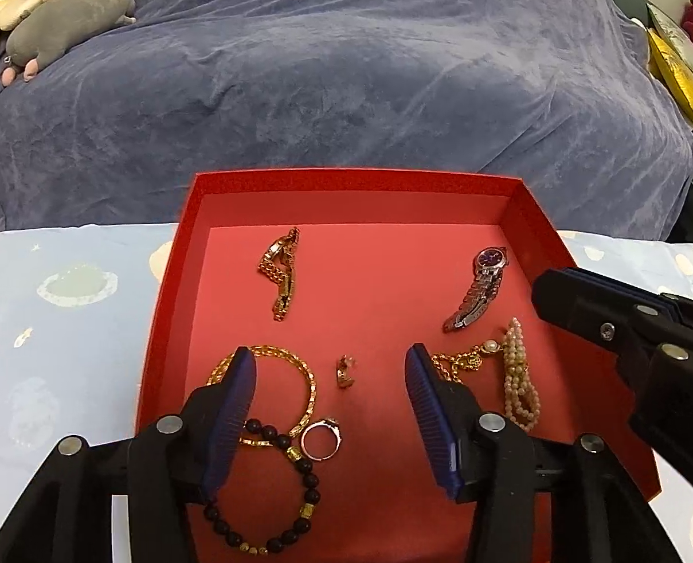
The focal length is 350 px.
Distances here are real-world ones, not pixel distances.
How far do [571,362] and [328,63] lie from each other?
0.604 metres

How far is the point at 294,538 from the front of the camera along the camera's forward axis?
0.427 feet

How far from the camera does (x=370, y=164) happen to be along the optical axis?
0.667 meters

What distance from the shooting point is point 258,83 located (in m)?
0.561

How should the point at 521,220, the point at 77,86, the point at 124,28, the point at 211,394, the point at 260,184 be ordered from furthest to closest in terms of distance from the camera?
1. the point at 124,28
2. the point at 77,86
3. the point at 521,220
4. the point at 260,184
5. the point at 211,394

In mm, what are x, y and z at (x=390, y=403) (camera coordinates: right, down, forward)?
(24, 65, 183)

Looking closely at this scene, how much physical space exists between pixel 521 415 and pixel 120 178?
81.6cm

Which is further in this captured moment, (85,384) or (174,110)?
(174,110)

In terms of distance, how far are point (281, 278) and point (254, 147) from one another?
1.673 ft

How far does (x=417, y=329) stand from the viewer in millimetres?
212

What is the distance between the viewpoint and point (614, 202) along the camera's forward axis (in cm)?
72.3

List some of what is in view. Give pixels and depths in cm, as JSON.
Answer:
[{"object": "shallow red tray", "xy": [169, 294], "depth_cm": 16.5}, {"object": "blue-draped sofa", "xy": [331, 53], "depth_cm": 55.8}]

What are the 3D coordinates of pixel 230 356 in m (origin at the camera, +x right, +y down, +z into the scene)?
(-0.062, 0.041, 0.182)

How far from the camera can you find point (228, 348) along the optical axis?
0.629 feet

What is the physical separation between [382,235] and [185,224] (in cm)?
13.8

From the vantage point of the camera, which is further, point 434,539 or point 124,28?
point 124,28

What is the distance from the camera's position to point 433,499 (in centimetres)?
15.1

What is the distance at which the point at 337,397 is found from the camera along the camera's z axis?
182 millimetres
